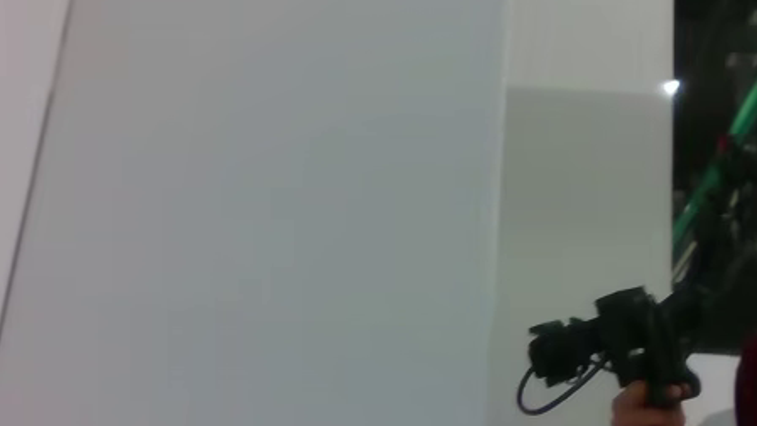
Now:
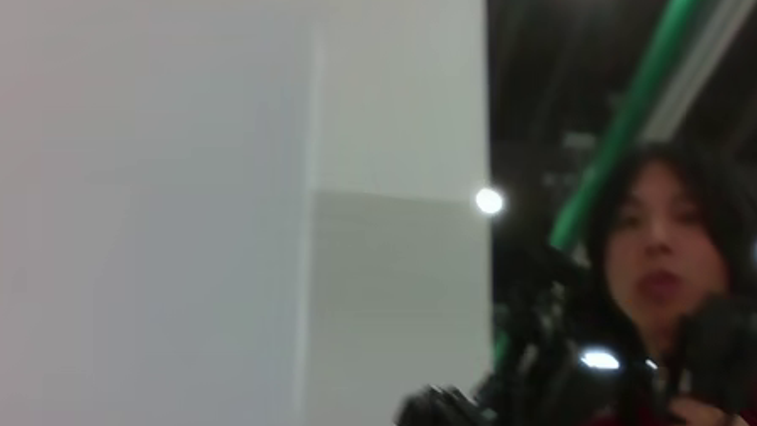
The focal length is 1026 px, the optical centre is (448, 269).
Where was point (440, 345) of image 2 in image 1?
[621, 245]
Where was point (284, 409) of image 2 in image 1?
[481, 321]
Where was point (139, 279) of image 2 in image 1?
[344, 196]
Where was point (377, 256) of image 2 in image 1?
[558, 155]
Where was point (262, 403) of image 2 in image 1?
[460, 314]
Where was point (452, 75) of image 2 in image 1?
out of view
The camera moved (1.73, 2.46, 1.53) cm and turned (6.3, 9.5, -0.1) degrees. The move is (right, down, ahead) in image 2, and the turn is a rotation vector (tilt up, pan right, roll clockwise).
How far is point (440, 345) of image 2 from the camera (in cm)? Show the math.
Same point in image 1: (621, 245)
Lens distortion: small
With the camera's turn undone = (621, 245) rotated by (-6.3, -9.5, 0.1) degrees = (449, 358)
Shift in y = 358 - 345 = 13 px
Pixels from centre = 358 - 269 = 89 px
Depth = (focal length * move down - pixels from centre * move ahead) / shift = (1026 * 2.46 - 89 * 1.53) / 13 = (2523.96 - 136.17) / 13 = 2387.79 / 13 = 183.7 cm
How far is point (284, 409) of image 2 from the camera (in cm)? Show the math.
Same point in image 1: (481, 321)
Lens distortion: small
With the camera's turn undone = (481, 321) rotated by (-6.3, -9.5, 0.1) degrees = (309, 436)
Shift in y = 436 - 409 = 27 px
Pixels from centre = 436 - 269 = 167 px
Depth = (focal length * move down - pixels from centre * move ahead) / shift = (1026 * 2.46 - 167 * 1.53) / 27 = (2523.96 - 255.51) / 27 = 2268.45 / 27 = 84.0 cm
